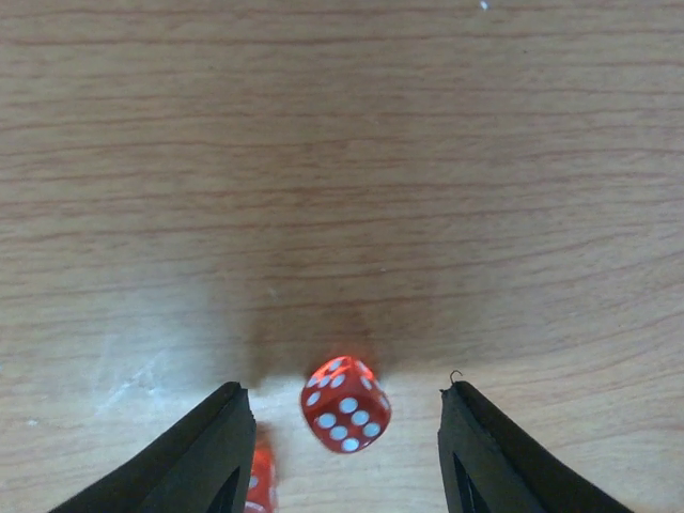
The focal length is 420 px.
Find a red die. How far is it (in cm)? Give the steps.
Position in the image: (345, 405)
Endpoints: (321, 367), (368, 445)
Span in pixels = √((368 - 321)² + (445 - 367)²) = 91 px
True span ≈ 2.1 cm
Depth = focal length × true span / span in pixels = 420 × 2.1 / 91 = 9.7 cm
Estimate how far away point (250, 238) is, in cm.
9.3
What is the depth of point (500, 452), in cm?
6.2
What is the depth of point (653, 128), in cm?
9.4
